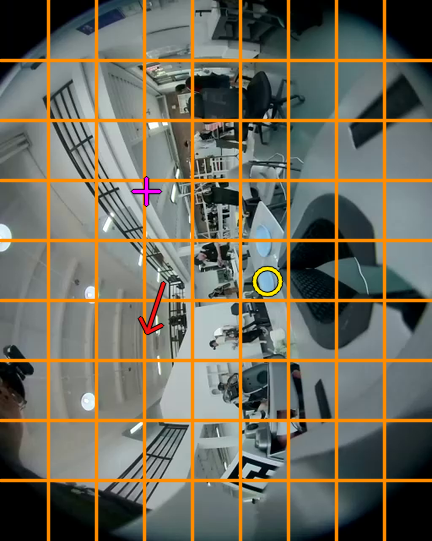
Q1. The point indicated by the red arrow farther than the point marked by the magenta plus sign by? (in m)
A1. 4.39 metres

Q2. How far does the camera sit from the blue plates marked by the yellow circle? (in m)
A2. 1.03 metres

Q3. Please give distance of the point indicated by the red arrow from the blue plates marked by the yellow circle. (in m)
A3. 8.40 metres

